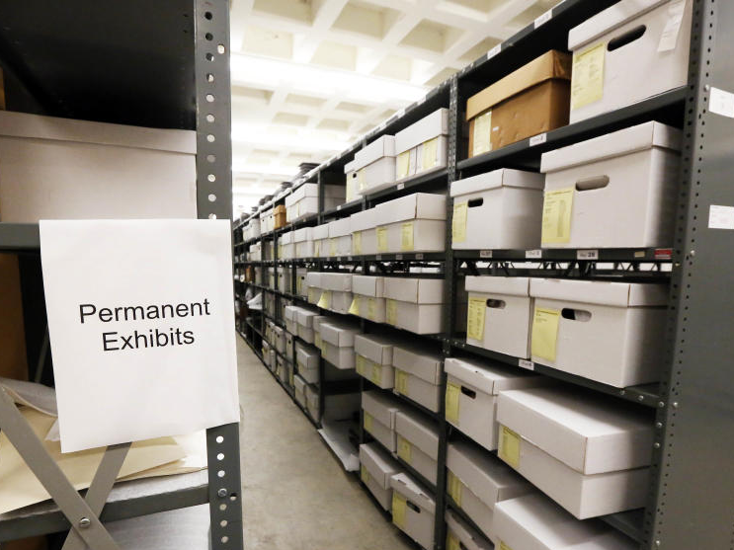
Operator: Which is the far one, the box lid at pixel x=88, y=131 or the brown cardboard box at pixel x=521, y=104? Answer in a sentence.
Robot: Seen from the camera, of the box lid at pixel x=88, y=131 and the brown cardboard box at pixel x=521, y=104 the further one is the brown cardboard box.
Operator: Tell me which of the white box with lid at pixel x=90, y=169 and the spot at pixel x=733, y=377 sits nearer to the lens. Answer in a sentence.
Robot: When the white box with lid at pixel x=90, y=169 and the spot at pixel x=733, y=377 are compared by distance to the camera, the closer is the white box with lid at pixel x=90, y=169.
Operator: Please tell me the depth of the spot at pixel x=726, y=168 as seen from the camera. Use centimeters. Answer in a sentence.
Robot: The camera sees the spot at pixel x=726, y=168 at a depth of 102.6 cm.
